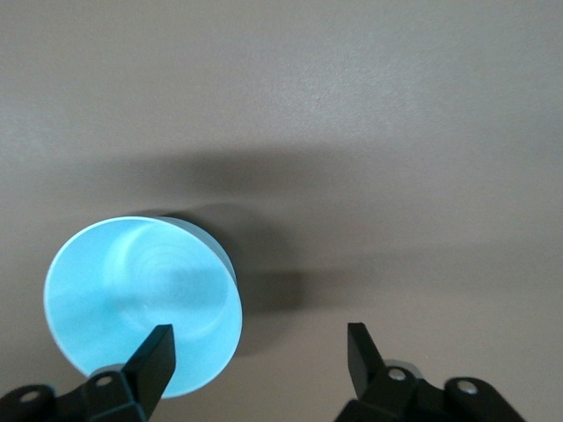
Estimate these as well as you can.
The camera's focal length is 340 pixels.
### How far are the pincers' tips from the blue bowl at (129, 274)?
12.9 cm

